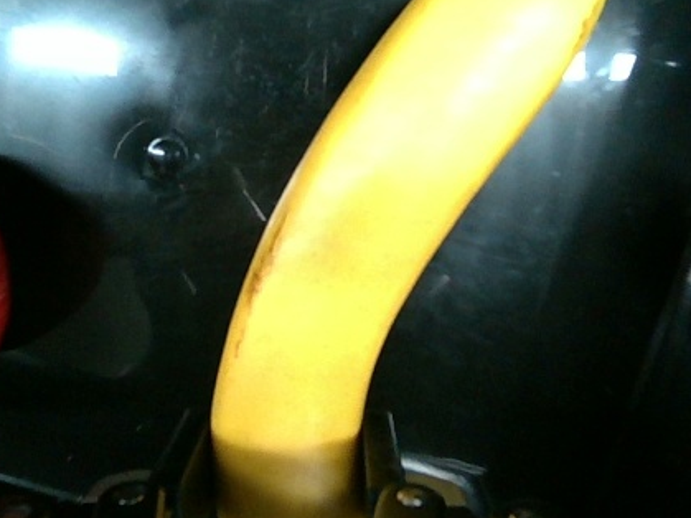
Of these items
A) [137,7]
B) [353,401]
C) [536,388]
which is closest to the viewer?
[353,401]

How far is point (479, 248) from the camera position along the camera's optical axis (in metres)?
0.184

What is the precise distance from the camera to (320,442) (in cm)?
14.0

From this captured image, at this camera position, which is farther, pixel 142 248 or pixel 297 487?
pixel 142 248

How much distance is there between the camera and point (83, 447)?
7.68 inches

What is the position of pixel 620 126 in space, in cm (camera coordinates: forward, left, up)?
(17.8, -7.7, 3.7)

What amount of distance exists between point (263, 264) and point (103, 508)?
5.4cm

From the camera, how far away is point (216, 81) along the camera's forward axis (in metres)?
0.175

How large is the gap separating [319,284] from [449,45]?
0.053m

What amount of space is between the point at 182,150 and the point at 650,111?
131 mm

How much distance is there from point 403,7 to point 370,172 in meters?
0.072

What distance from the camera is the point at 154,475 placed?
130 millimetres

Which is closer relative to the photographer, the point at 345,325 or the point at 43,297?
the point at 345,325

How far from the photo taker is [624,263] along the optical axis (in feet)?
0.607

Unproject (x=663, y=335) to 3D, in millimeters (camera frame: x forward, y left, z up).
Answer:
(187, -92, -22)

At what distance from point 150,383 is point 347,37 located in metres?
0.116

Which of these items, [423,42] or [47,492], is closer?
[423,42]

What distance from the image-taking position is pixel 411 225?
12.8 cm

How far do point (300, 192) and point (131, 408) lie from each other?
0.103 m

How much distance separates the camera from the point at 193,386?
191 mm

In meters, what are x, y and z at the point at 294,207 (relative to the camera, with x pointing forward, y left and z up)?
(0.128, 0.010, 0.011)

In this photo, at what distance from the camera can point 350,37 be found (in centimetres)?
17.3

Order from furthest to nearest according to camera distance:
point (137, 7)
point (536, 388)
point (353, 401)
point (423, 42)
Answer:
point (536, 388), point (137, 7), point (353, 401), point (423, 42)
